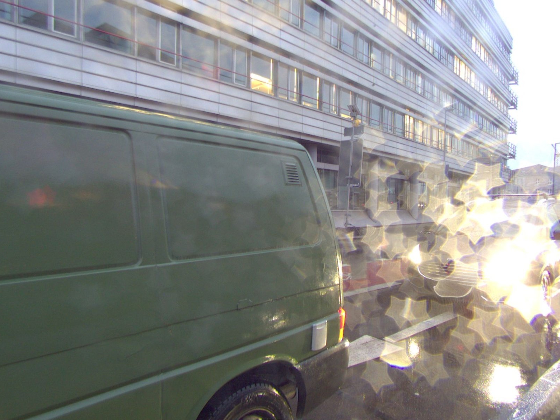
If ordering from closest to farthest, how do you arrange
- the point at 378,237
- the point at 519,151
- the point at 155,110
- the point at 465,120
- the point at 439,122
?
the point at 155,110 → the point at 378,237 → the point at 439,122 → the point at 465,120 → the point at 519,151

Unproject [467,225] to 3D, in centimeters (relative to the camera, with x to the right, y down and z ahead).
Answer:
(381, 30, 714)

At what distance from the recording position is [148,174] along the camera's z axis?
1.45 meters

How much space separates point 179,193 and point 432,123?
27.9 m

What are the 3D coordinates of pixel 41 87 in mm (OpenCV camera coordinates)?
(-852, -421, 1219)

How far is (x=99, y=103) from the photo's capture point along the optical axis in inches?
54.5

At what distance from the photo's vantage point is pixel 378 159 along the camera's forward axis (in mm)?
21355

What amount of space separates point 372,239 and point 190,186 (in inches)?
579

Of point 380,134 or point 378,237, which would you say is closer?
point 378,237

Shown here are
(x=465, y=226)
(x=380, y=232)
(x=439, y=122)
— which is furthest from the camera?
(x=439, y=122)

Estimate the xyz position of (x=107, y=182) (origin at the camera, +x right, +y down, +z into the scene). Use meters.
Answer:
(-0.60, -0.09, 1.20)

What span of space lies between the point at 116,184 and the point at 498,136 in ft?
152

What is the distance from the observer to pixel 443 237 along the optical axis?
5666mm

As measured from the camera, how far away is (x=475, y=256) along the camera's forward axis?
489 centimetres

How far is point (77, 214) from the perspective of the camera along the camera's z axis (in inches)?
48.1

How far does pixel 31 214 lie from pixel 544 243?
6479mm

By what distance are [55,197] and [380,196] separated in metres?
24.7

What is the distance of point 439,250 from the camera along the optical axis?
210 inches

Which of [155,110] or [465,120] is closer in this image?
[155,110]

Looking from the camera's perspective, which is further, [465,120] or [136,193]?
[465,120]

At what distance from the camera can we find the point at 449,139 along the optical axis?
1123 inches

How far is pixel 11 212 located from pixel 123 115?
0.52 metres

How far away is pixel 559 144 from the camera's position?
128 ft
